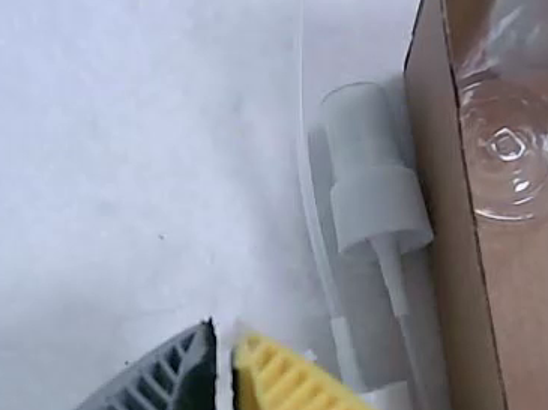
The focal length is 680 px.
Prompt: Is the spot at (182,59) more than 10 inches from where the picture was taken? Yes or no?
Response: No.

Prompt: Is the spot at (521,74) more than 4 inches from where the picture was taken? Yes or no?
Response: Yes.

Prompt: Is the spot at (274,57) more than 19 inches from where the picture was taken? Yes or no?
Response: No.

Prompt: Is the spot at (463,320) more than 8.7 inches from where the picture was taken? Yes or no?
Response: No.

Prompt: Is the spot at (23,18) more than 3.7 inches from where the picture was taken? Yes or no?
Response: Yes.

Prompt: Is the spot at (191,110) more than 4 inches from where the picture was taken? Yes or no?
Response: Yes.

